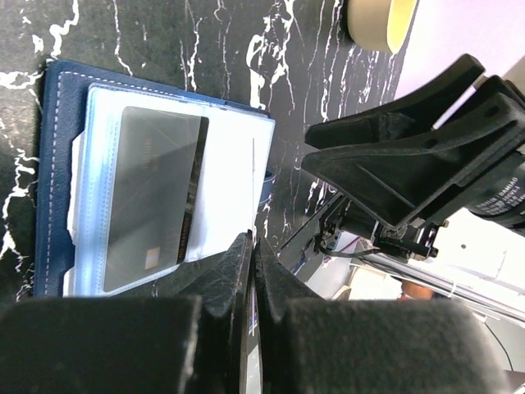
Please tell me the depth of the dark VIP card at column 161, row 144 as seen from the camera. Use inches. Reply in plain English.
The depth of the dark VIP card at column 161, row 144 is 6in.
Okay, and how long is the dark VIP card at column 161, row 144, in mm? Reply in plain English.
Tip to tip, the dark VIP card at column 161, row 144 measures about 86mm.
